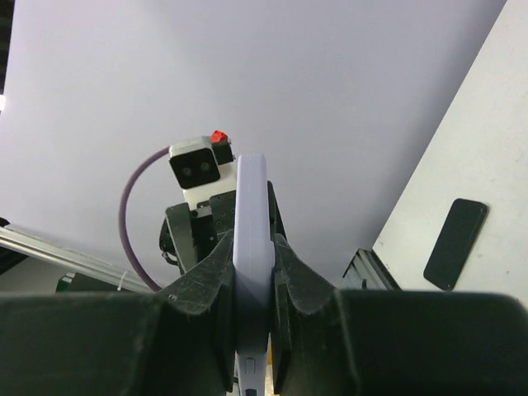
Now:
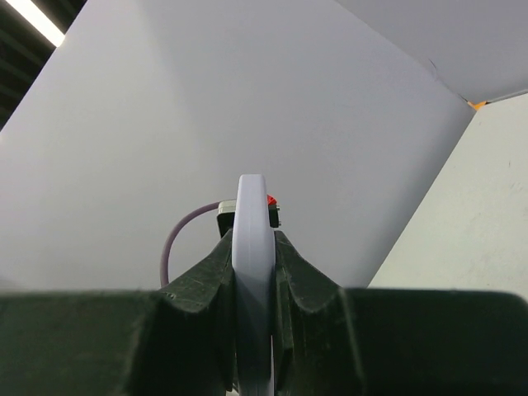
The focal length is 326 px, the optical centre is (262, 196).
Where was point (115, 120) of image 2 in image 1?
[99, 64]
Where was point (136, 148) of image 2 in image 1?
[130, 91]
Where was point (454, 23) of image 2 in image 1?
out of view
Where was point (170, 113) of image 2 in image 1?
[152, 42]
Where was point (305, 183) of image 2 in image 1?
[318, 88]
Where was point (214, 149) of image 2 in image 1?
[210, 72]
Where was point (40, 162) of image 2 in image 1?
[46, 126]
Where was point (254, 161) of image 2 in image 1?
[255, 75]
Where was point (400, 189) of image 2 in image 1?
[436, 70]
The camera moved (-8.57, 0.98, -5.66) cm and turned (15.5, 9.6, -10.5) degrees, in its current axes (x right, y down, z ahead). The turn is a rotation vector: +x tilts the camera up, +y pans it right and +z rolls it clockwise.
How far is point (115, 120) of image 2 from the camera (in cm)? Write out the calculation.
Same point in image 1: (99, 64)
Lens distortion: small
With the camera's turn undone = (99, 64) rotated by (-15.5, -9.6, 10.5) degrees = (62, 119)
Parallax in x = 62 - 115 = -53 px
Pixels from centre = 62 - 262 = -200 px
Depth = (focal length × move right - pixels from centre × move ahead) / parallax = (326 × (-8.57) - (-200) × (-5.66)) / (-53) = (-2793.82 - 1132) / (-53) = -3925.82 / (-53) = 74.1 cm
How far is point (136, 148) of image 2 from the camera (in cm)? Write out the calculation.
Same point in image 1: (130, 91)
Lens distortion: small
With the camera's turn undone = (130, 91) rotated by (-15.5, -9.6, 10.5) degrees = (86, 150)
Parallax in x = 86 - 136 = -50 px
Pixels from centre = 86 - 262 = -176 px
Depth = (focal length × move right - pixels from centre × move ahead) / parallax = (326 × (-8.57) - (-176) × (-5.66)) / (-50) = (-2793.82 - 996.16) / (-50) = -3789.98 / (-50) = 75.8 cm
